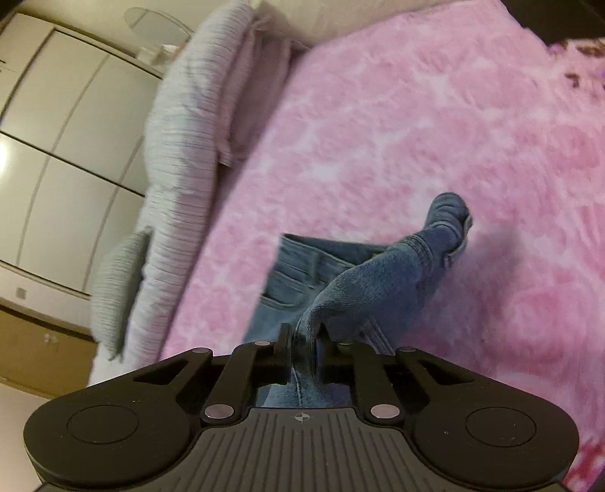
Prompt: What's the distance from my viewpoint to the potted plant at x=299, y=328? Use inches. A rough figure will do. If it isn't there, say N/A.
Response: N/A

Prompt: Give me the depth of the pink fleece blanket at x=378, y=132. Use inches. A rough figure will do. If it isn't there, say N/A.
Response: 15 inches

